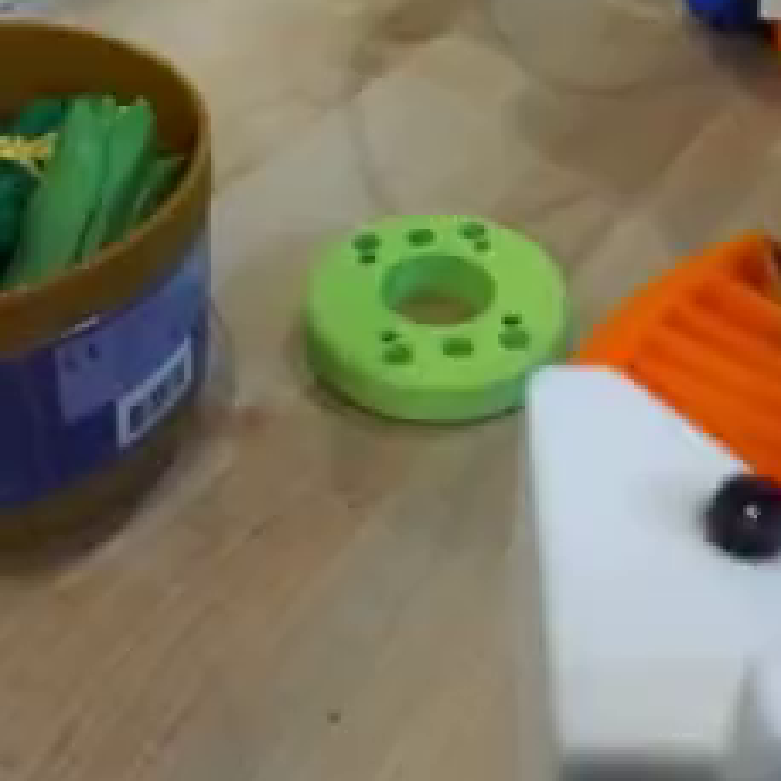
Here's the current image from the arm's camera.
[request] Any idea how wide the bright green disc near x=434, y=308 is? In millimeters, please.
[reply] ~85 mm.
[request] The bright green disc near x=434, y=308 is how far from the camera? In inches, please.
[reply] ~16.7 in.
